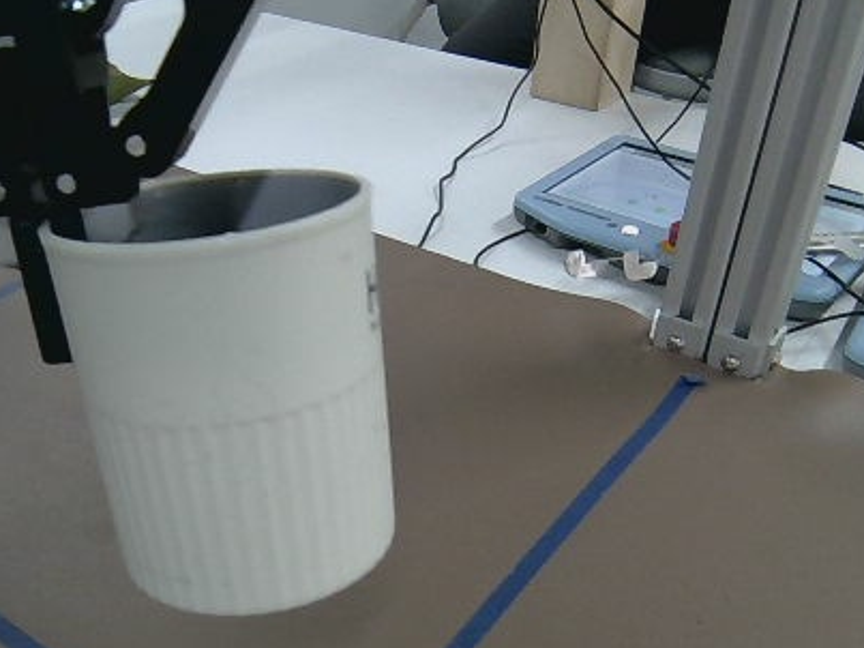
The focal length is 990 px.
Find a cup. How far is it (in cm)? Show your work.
Position in the image: (290, 425)
Edge pixels: (86, 406), (385, 381)
Apparent span = sqrt((385 - 86)^2 + (406 - 381)^2) = 300 px
Real span ≈ 8.4 cm
Depth = focal length * real span / apparent span = 990 * 8.4 / 300 = 27.7 cm
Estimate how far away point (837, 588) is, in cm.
43.7
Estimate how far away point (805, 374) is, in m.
0.559
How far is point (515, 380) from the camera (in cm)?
56.5
